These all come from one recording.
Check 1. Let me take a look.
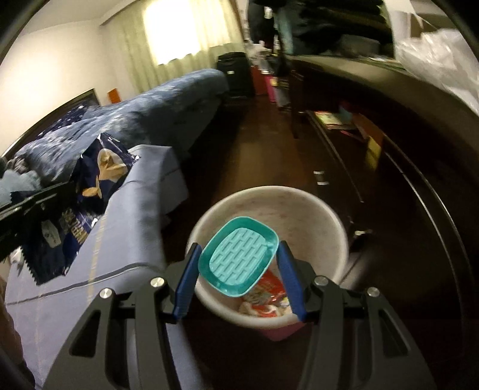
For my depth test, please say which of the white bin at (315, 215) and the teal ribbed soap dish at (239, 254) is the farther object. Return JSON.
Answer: {"value": "white bin"}
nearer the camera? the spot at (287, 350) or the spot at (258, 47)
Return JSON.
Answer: {"value": "spot at (287, 350)"}
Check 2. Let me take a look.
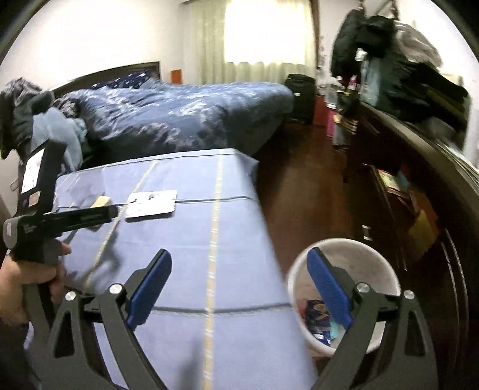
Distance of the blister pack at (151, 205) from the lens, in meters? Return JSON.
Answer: {"value_m": 0.254}
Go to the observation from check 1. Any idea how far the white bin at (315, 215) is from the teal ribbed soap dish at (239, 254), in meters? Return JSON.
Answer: {"value_m": 0.206}
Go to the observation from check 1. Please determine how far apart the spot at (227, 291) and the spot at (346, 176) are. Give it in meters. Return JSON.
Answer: {"value_m": 0.422}
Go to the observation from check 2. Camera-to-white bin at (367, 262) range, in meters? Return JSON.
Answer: {"value_m": 0.290}
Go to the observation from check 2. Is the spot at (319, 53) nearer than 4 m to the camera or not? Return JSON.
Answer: {"value": true}
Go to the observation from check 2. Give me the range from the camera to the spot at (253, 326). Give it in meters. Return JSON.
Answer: {"value_m": 0.136}
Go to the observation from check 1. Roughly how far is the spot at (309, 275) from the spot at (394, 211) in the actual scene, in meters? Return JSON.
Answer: {"value_m": 0.227}
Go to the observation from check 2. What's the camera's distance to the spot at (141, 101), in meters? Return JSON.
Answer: {"value_m": 0.755}
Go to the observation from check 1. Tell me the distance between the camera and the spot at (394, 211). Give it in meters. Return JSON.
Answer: {"value_m": 0.199}
